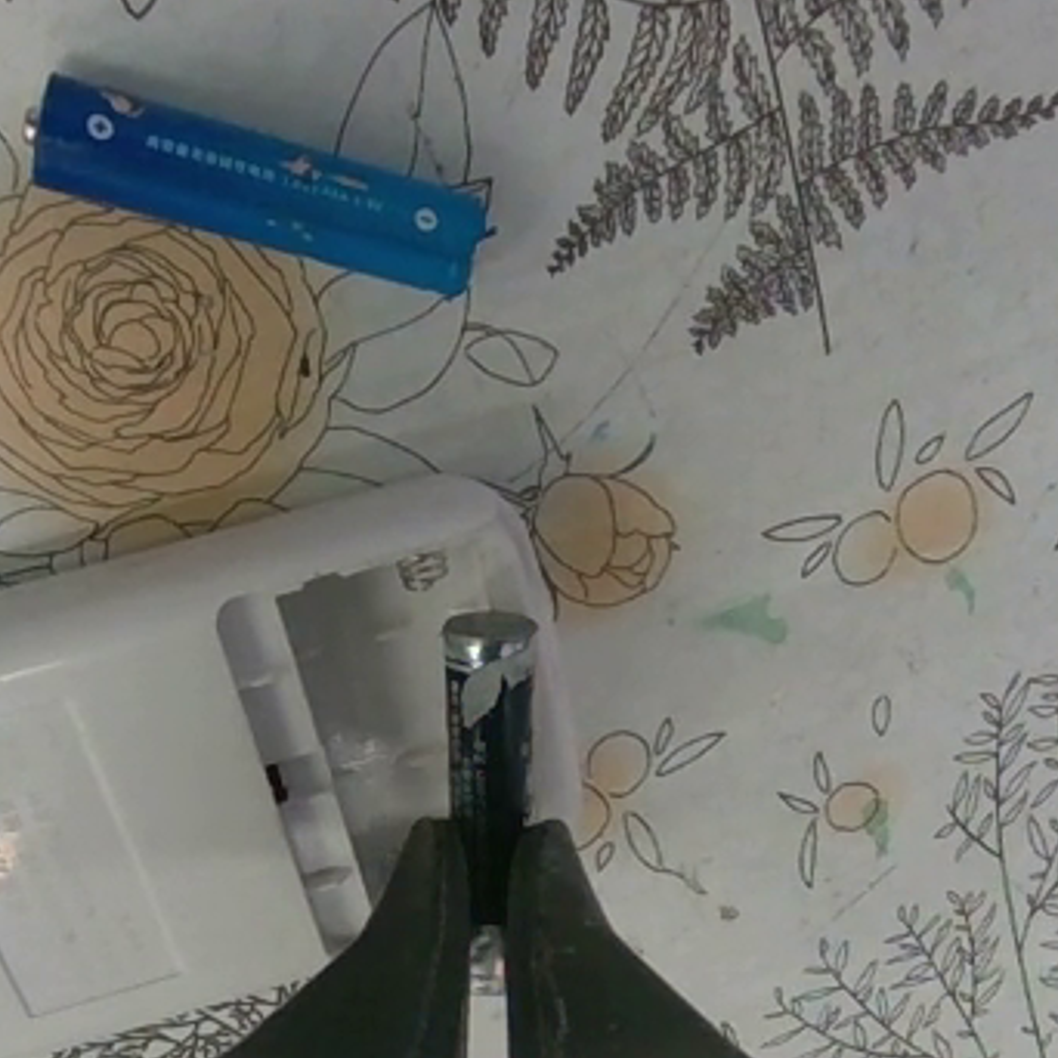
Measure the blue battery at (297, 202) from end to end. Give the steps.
Actual size: about 4.1 cm
Opposite edges: (37, 127), (471, 252)
Apparent size = sqrt((471 - 37)^2 + (252 - 127)^2) = 452 px
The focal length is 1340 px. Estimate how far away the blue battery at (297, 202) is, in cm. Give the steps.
Distance = focal length * actual size / apparent size = 1340 * 4.1 / 452 = 12.2 cm
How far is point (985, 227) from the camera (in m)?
0.152
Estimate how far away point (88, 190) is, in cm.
12.2
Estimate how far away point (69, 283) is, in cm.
13.4
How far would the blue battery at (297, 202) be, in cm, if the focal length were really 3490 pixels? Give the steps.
Distance = focal length * actual size / apparent size = 3490 * 4.1 / 452 = 31.7 cm
